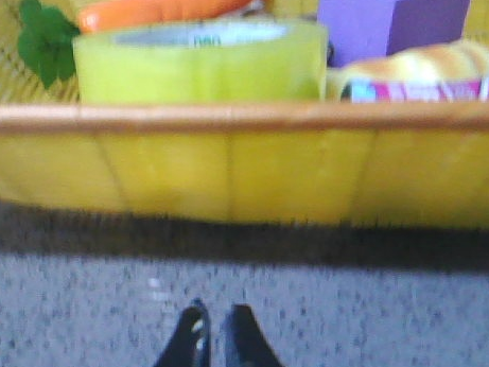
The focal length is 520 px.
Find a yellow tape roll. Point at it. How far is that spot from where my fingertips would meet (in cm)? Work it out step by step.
Where the fingertips would meet: pixel (213, 343), depth ≈ 11.7 cm
Yellow tape roll: pixel (261, 59), depth ≈ 19.4 cm
Ahead = object depth − fingertip depth = 19.4 − 11.7 = 7.7 cm
Right of the fingertips ≈ 1.8 cm
Down from the fingertips ≈ -8.5 cm
Total distance = √(ahead² + right² + down²) = √(7.7² + 1.8² + (-8.5)²) = 11.6 cm
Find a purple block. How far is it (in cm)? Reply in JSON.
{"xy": [383, 6], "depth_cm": 27.8}
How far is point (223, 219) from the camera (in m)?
0.213
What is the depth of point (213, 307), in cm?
19.0
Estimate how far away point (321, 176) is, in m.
0.178
